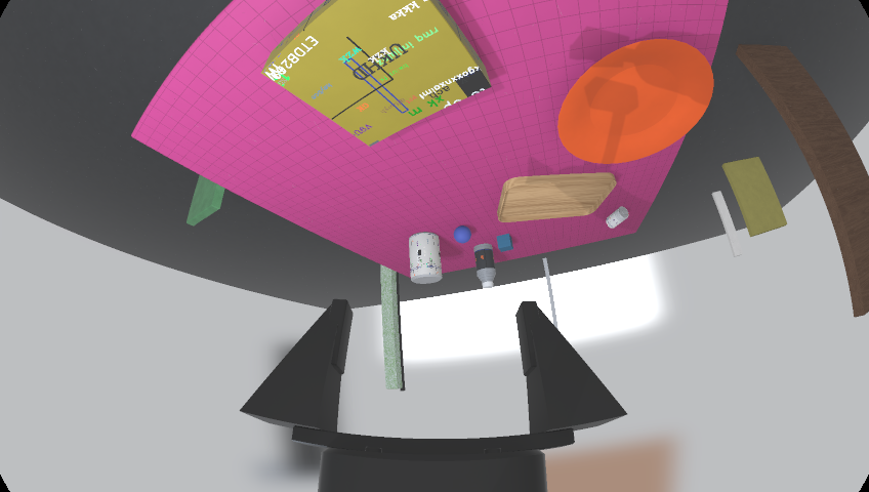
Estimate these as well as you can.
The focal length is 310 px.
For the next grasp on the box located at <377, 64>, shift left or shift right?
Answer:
Left
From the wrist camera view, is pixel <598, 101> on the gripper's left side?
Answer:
No
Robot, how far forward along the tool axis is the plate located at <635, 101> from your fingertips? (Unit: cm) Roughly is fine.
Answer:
About 31 centimetres
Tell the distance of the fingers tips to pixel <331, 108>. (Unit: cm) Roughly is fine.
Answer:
About 26 centimetres
